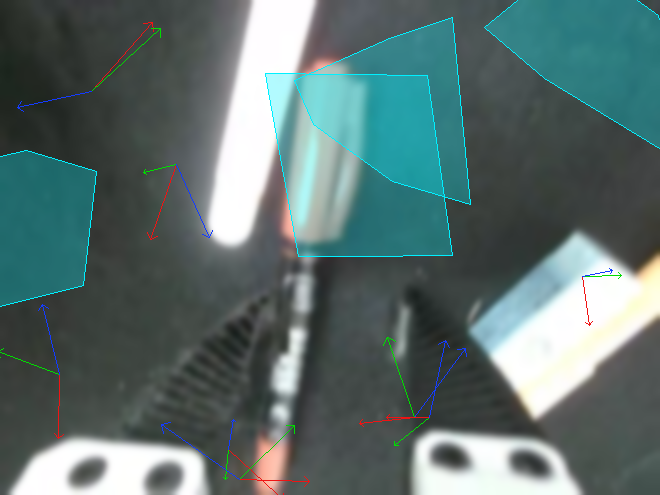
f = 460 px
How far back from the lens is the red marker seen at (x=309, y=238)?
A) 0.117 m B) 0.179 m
A) 0.117 m
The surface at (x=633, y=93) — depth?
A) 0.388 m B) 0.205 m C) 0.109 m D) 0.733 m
C) 0.109 m
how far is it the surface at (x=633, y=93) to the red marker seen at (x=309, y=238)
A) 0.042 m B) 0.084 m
B) 0.084 m
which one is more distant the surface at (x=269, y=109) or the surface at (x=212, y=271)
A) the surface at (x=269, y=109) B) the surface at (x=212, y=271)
B) the surface at (x=212, y=271)
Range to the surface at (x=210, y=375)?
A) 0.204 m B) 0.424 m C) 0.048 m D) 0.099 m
D) 0.099 m
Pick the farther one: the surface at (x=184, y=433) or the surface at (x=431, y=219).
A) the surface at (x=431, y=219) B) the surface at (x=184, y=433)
A) the surface at (x=431, y=219)
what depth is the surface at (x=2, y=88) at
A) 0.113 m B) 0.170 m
A) 0.113 m
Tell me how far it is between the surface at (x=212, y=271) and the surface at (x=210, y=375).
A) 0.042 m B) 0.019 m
A) 0.042 m
